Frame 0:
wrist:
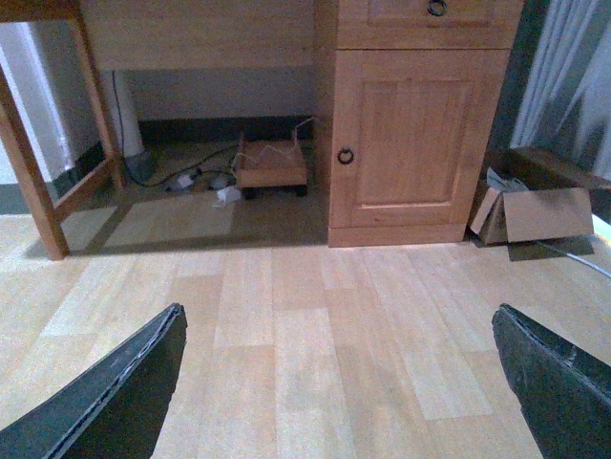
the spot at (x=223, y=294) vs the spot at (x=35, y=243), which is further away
spot at (x=35, y=243)
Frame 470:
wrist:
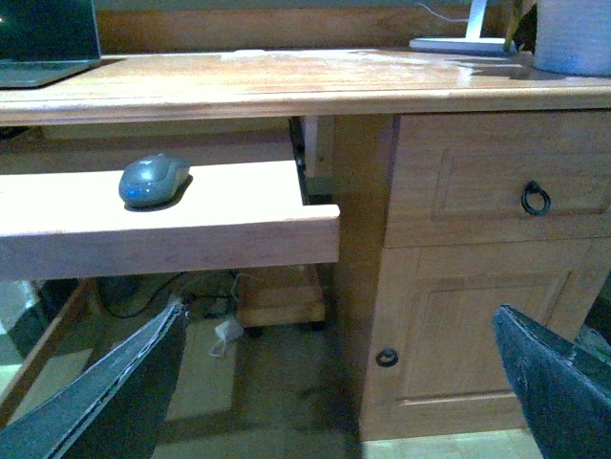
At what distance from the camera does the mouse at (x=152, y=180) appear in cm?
35.2
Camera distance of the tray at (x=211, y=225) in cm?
31.0
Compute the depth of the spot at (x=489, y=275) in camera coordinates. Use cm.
62.5
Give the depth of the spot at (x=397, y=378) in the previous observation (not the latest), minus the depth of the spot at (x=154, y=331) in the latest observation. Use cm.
63.8
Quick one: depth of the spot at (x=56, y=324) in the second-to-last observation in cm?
85.9
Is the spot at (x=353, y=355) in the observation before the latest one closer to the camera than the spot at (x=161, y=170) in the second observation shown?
no
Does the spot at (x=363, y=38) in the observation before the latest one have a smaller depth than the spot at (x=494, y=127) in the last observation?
no
